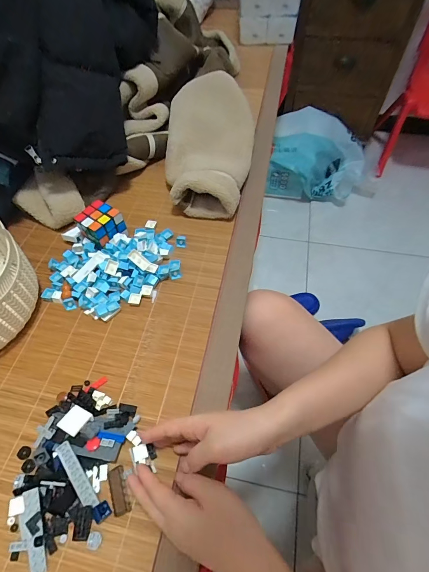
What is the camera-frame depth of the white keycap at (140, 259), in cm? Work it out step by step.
Opposite edges: (129, 252), (147, 268)
Real size across the line of sight ~ 4.1 cm
Size in pixels = sqrt((147 - 129)**2 + (268 - 252)**2) = 24 px
Focal length ~ 310 px
Distance from the camera = focal length * real size / size in pixels = 310 * 4.1 / 24 = 53.0 cm
